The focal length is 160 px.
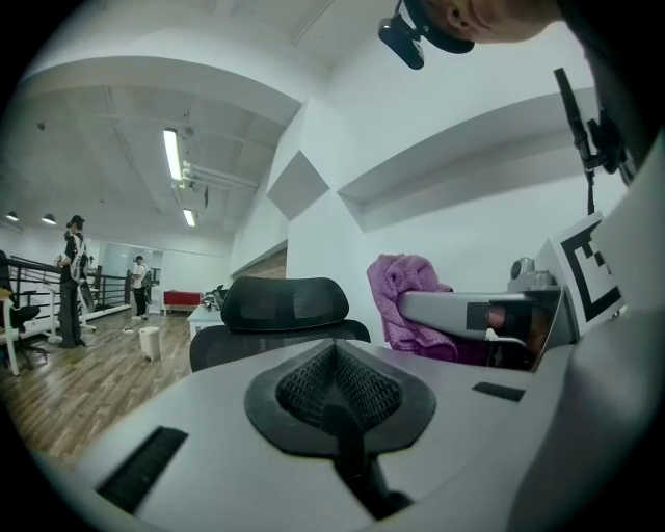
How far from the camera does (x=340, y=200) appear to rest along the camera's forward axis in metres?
0.626

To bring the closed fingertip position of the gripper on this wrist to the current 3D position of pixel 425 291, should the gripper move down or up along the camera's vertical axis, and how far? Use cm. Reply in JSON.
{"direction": "up", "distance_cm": 2.9}

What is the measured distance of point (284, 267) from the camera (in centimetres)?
139.1

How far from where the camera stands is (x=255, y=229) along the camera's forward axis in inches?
76.23

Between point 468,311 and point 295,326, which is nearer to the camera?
point 468,311

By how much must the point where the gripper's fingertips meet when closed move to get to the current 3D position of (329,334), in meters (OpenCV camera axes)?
(-0.019, 0.176, 0.379)

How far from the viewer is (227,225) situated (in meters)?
4.093

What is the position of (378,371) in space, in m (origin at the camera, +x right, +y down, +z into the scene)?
(0.023, 0.054, 0.068)

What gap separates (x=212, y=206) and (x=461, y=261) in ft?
15.048

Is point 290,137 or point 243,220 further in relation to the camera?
point 243,220

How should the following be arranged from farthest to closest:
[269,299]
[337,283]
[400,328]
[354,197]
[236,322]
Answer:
[354,197], [337,283], [269,299], [236,322], [400,328]

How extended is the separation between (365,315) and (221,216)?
4.647 metres

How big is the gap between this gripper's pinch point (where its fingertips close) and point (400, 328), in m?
0.055

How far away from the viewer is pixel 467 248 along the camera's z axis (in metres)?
0.379

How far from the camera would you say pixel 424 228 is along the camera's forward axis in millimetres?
489

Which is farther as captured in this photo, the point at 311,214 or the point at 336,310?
the point at 311,214

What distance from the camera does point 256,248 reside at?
1.748 metres

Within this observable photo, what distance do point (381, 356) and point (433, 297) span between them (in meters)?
0.060

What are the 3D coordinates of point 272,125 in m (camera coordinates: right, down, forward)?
(-0.785, -1.810, 1.567)

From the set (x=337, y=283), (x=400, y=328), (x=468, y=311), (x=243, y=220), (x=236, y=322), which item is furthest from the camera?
(x=243, y=220)

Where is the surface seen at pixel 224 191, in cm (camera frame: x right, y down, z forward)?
(-228.2, -153.4, 275.6)

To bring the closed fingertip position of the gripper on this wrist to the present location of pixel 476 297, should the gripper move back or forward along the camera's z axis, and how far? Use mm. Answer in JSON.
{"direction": "back", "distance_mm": 30}

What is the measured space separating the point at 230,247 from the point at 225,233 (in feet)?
1.546

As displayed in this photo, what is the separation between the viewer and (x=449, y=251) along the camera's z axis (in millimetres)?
420

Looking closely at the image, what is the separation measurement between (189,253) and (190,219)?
3.156 ft

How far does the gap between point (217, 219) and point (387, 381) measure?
520.3 cm

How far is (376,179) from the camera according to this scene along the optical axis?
53.1 cm
